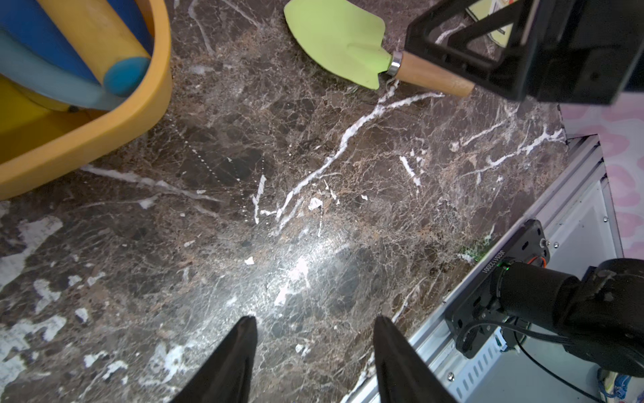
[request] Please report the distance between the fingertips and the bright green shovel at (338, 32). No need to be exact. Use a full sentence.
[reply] Right now, the bright green shovel at (338, 32) is 214 mm from the gripper tips.
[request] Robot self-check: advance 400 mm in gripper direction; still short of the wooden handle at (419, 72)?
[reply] no
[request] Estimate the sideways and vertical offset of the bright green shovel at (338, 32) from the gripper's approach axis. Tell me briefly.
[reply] Go 20 mm right and 121 mm up.
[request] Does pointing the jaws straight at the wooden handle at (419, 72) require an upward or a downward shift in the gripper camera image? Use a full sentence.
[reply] In the camera picture, the jaws need to travel toward the wooden handle at (419, 72) by going up.
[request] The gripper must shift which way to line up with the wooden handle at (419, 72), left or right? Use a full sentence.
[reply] In this image, the wooden handle at (419, 72) sits on the gripper's right.
